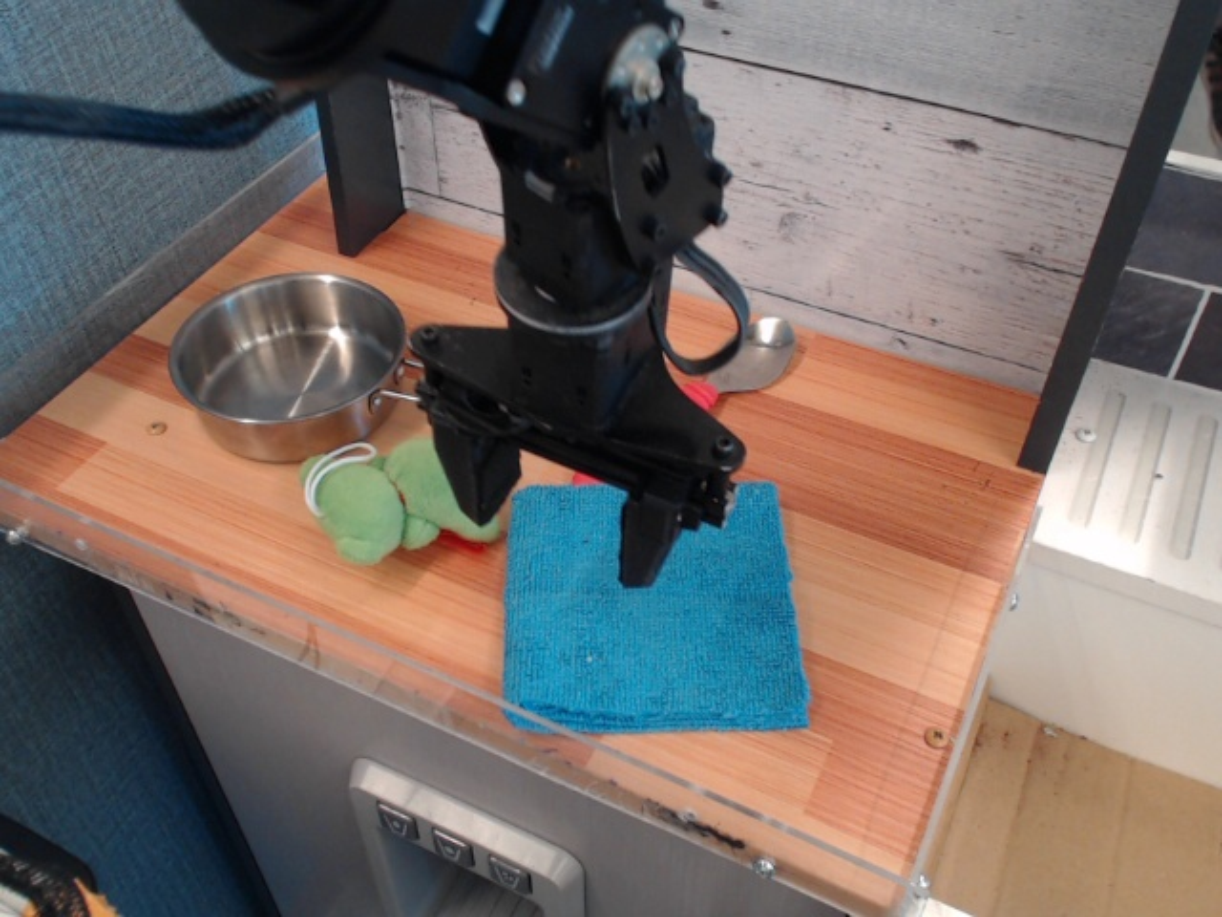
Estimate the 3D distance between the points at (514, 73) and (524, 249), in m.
0.077
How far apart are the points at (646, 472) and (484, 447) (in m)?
0.053
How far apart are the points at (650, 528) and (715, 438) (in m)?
0.034
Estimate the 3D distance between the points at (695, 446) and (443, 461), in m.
0.083
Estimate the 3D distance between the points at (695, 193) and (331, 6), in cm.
12.5
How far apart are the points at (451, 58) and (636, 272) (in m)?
0.098
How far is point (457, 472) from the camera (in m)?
0.354
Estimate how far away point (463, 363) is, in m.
0.329
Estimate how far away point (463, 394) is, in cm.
33.8
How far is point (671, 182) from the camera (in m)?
0.259
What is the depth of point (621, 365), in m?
0.308
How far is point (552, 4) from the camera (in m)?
0.200
